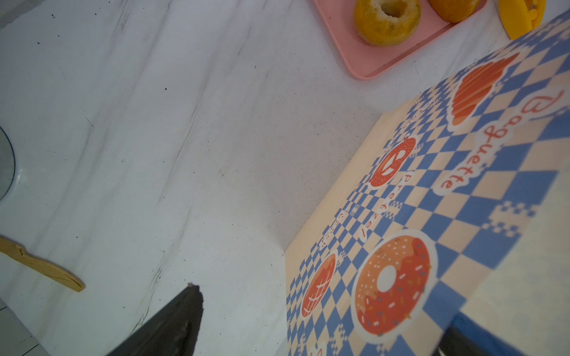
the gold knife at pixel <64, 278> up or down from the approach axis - down
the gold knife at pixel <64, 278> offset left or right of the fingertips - left by 0.348 m
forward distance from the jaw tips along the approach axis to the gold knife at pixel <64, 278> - 0.144 m
